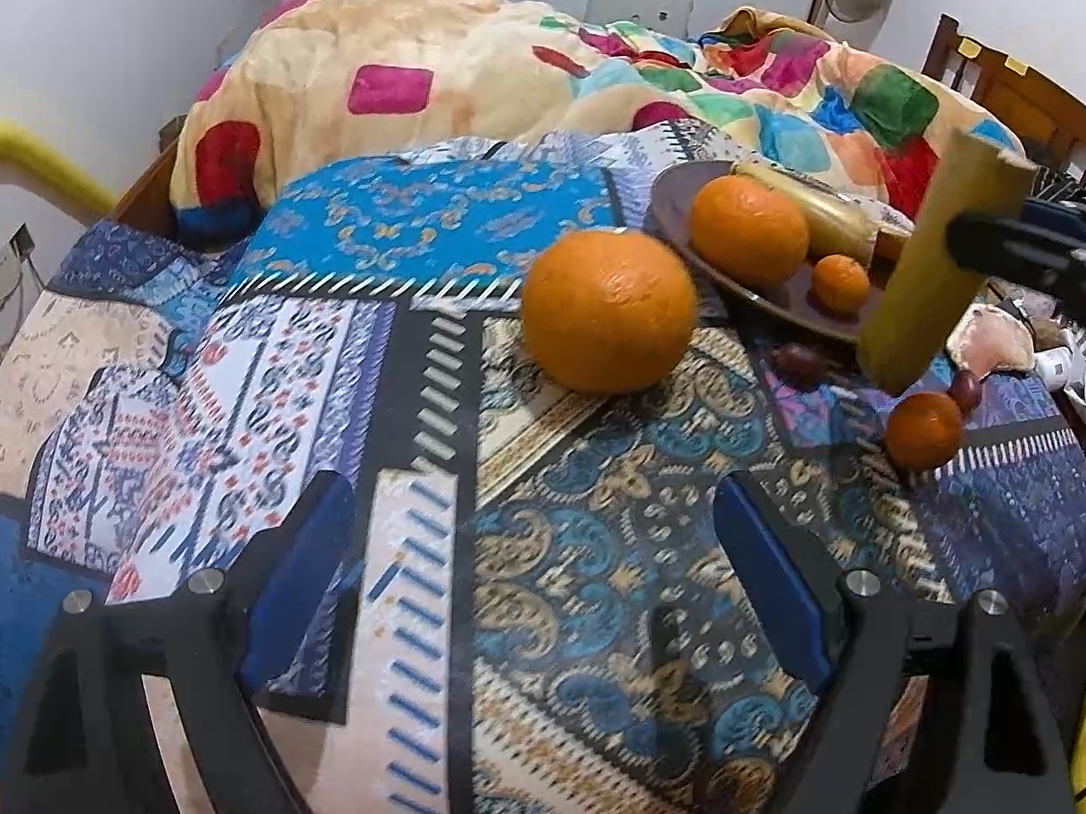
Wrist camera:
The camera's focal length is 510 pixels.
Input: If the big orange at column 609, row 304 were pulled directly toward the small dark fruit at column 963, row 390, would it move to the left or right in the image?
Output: right
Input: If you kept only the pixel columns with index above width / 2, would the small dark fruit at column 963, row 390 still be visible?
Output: yes
